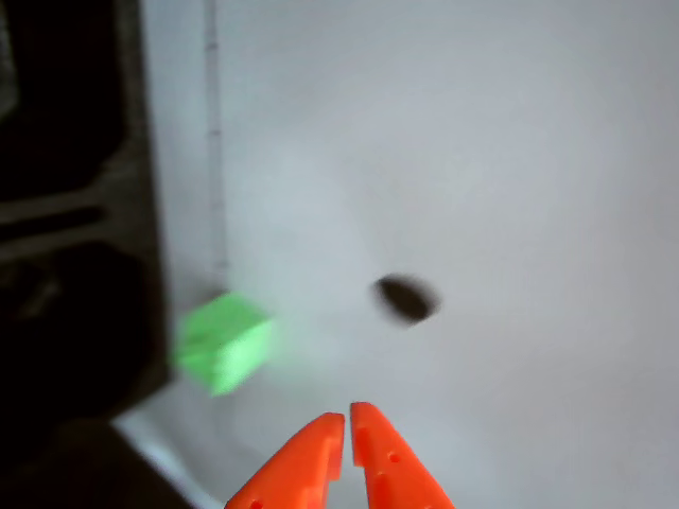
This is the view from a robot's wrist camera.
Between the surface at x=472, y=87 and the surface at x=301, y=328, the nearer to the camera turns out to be the surface at x=472, y=87.
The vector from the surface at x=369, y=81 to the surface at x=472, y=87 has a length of 35 mm.
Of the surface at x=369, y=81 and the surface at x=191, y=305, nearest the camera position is the surface at x=369, y=81.
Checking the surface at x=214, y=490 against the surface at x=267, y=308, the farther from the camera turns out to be the surface at x=214, y=490.
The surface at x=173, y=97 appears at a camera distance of 175 mm.
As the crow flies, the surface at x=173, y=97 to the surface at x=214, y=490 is 273 mm.
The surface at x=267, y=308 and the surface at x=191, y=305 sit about 60 mm from each other.
